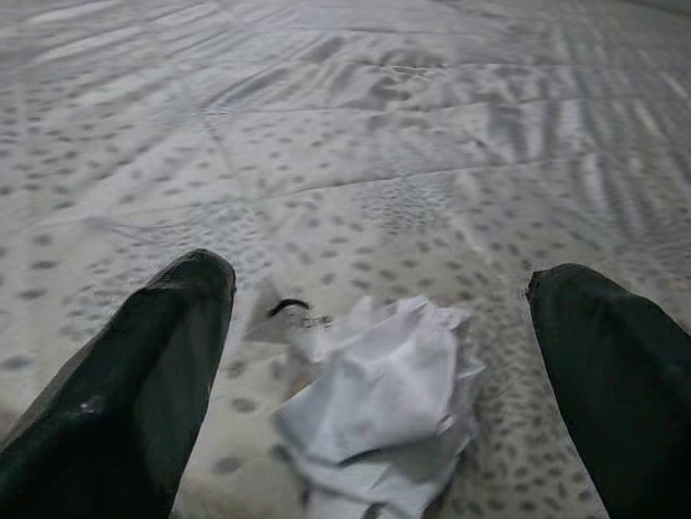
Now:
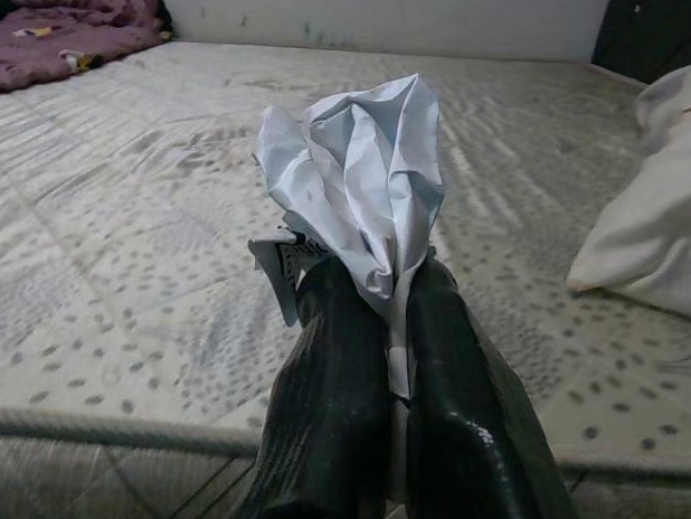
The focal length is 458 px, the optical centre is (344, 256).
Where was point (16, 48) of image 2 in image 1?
out of view
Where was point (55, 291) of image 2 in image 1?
[238, 256]
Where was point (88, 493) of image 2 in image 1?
out of view
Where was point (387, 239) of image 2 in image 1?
moved
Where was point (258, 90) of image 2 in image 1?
[444, 8]
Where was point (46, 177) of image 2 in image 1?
[214, 73]
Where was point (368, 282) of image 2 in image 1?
moved
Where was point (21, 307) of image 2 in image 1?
hidden
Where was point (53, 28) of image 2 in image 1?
out of view
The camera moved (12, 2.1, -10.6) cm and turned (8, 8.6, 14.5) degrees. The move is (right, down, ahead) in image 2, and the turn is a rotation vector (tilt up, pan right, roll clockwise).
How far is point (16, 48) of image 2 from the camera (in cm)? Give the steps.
Same point in image 1: out of view, so can't triangulate
Estimated depth ~ 95.4 cm
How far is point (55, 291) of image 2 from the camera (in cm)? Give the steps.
Same point in image 1: (238, 256)
Lens distortion: small
Without the rotation = (238, 256) rotated by (-8, -8.6, -14.5) degrees = (173, 359)
Parallax in x = 173 - 55 = 118 px
Pixels from centre = 173 - 344 = -171 px
Depth = (focal length * move right - pixels from centre * move ahead) / parallax = (458 * 12 - (-171) * (-10.6)) / 118 = (5496 - 1812.6) / 118 = 3683.4 / 118 = 31.2 cm
